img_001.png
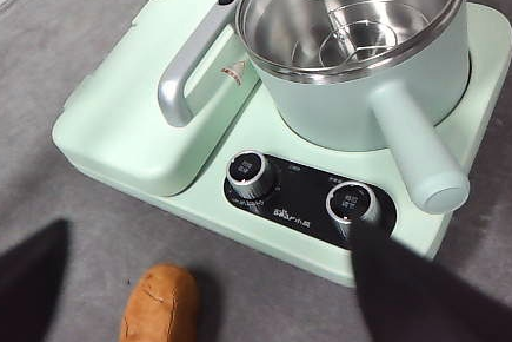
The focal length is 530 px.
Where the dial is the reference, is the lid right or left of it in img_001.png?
right
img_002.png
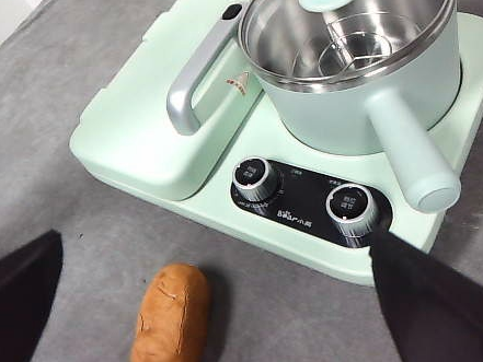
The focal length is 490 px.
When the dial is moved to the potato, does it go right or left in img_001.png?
left
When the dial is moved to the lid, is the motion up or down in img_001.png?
up
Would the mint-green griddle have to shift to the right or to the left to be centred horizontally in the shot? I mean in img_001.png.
right
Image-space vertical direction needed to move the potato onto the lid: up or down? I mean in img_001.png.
up
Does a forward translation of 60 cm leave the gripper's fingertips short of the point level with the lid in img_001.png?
no
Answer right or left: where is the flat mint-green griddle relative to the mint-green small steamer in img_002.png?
left
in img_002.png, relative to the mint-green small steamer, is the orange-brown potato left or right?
left
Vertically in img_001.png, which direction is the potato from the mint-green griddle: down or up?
down
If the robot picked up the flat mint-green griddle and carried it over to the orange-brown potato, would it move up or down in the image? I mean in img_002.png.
down
